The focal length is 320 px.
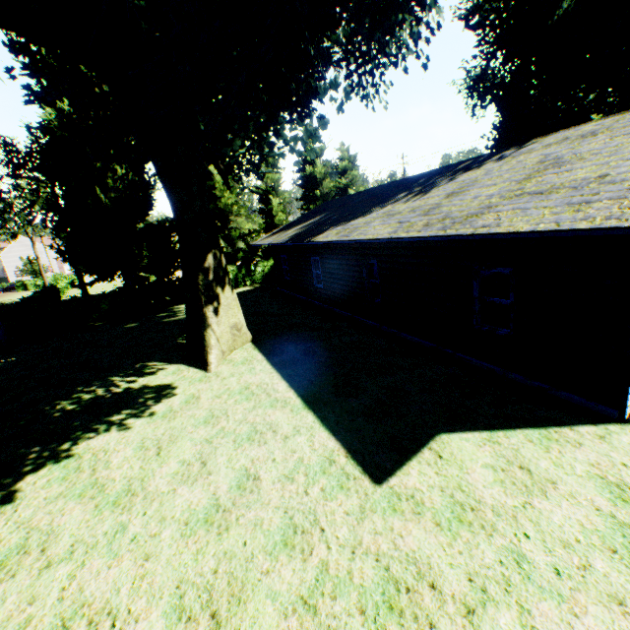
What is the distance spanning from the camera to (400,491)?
4.93 meters

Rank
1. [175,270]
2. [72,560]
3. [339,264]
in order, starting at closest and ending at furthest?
[72,560], [339,264], [175,270]

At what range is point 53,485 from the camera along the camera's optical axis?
20.4 ft

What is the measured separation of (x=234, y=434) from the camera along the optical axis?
6.98 m

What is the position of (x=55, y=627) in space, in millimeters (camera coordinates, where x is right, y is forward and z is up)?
(-3106, 3771, -3742)

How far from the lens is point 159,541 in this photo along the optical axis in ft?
15.4

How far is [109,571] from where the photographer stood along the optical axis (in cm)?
435

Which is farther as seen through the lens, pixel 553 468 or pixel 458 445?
pixel 458 445

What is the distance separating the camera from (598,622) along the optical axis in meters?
3.12

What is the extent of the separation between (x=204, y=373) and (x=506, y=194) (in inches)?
388

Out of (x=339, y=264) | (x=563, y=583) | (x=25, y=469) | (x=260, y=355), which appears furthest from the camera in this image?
(x=339, y=264)

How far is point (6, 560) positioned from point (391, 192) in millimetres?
15589

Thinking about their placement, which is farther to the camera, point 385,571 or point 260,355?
point 260,355

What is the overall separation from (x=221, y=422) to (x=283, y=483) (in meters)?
2.70

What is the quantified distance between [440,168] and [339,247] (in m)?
5.65

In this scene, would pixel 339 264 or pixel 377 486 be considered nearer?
pixel 377 486

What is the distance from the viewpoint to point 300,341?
40.0ft

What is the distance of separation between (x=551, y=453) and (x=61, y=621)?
729cm

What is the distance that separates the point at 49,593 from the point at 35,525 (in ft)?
5.42

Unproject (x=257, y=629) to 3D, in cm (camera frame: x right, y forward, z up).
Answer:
(-63, 347, -346)

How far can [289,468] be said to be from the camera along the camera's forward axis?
575 centimetres

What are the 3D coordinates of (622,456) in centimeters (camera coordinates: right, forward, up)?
(486, 497, -223)

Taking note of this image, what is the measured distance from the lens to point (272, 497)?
517 centimetres
